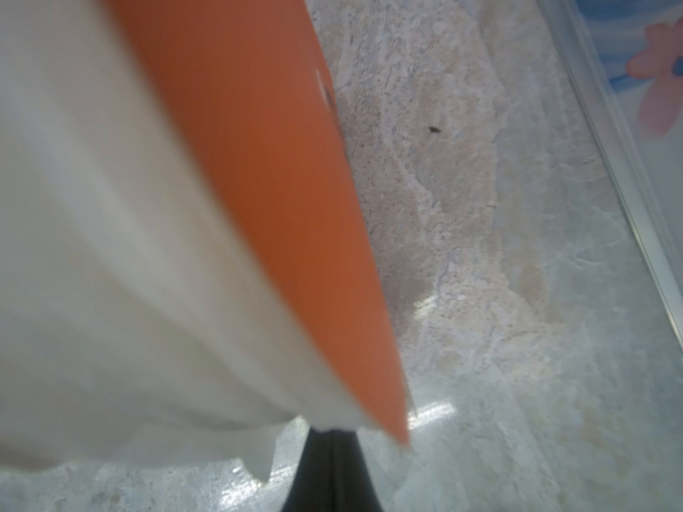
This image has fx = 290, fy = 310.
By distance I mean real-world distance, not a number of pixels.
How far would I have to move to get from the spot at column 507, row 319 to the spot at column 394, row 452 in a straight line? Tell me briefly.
About 8.1 cm.
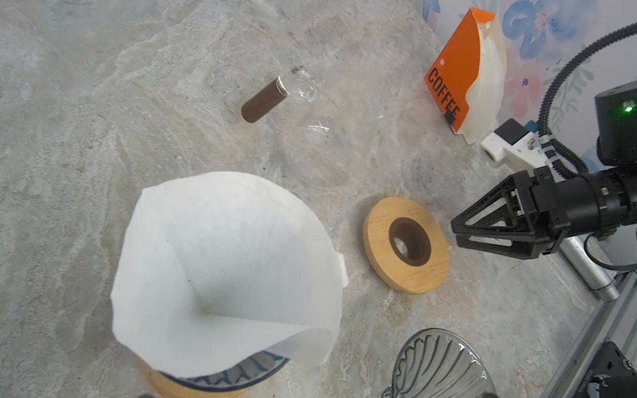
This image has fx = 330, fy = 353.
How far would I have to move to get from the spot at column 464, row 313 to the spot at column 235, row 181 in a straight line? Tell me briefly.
About 36.5 cm.
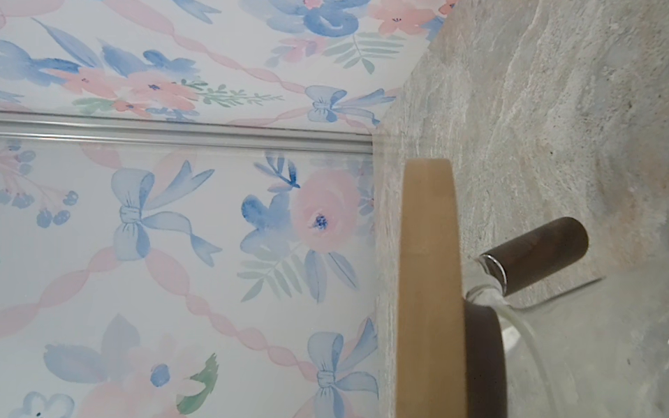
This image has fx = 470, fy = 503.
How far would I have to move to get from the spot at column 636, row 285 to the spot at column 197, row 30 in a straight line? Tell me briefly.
About 52.7 cm.
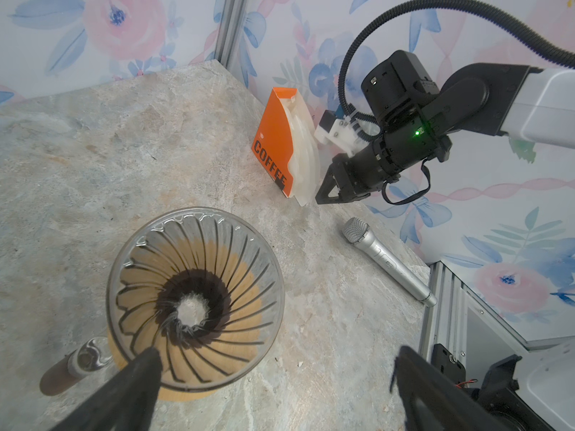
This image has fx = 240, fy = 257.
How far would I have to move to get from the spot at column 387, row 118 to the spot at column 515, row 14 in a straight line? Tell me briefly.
About 24.5 cm.
